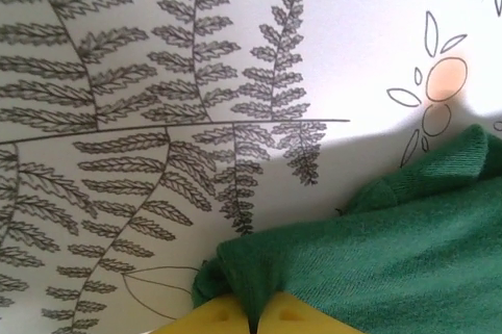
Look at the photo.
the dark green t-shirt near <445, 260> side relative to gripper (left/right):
right
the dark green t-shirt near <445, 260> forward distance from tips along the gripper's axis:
0.010m
